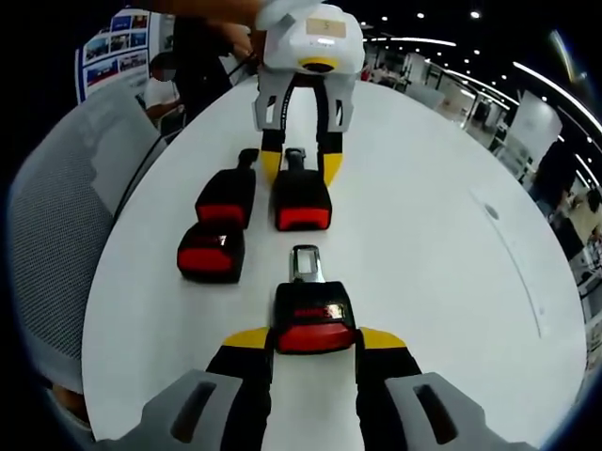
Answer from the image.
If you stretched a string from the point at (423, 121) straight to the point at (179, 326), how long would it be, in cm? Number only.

86.5

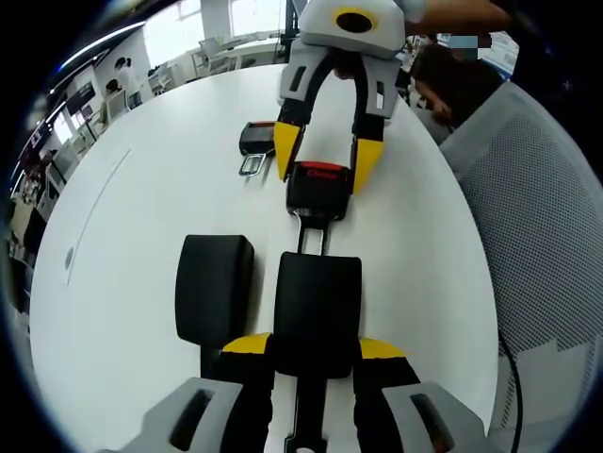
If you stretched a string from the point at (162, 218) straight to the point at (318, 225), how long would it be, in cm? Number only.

17.1

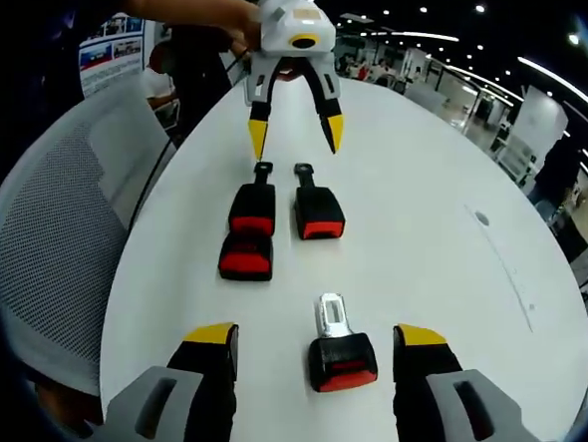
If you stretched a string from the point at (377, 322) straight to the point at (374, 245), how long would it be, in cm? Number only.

9.7

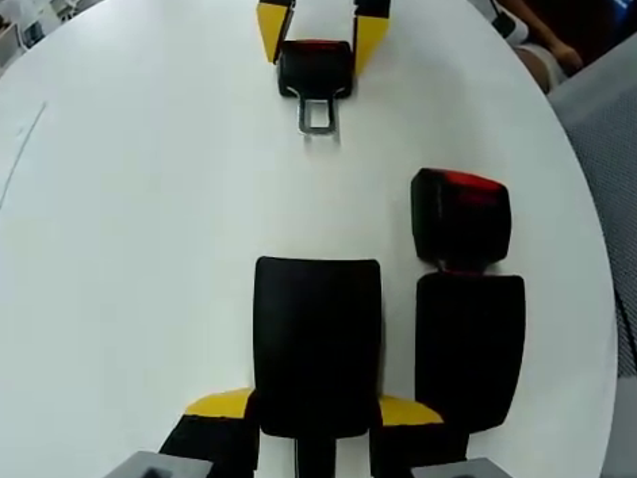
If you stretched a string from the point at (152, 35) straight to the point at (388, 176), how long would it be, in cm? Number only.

29.7

